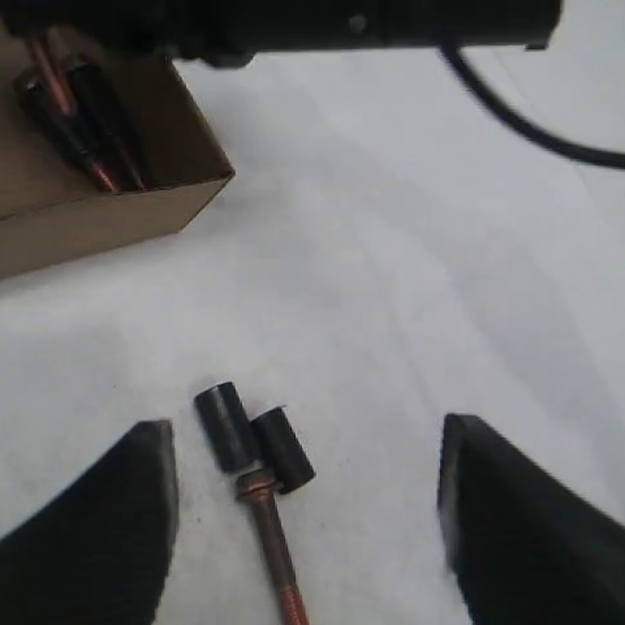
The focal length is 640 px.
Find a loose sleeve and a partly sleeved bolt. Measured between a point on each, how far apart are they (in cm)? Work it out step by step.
Loose sleeve: at (284, 447), depth: about 28.3 cm
Partly sleeved bolt: at (271, 548), depth: about 26.6 cm
Difference in the image plane: about 3.7 cm
Depth difference = 28.3 - 26.6 = 1.7 cm
Straight-line distance = sqrt(difference in the image plane^2 + depth difference^2) = sqrt(3.7^2 + 1.7^2) = 4.1 cm
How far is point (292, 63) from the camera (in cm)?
46.0
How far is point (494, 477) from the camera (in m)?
0.091
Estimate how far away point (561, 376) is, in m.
0.475
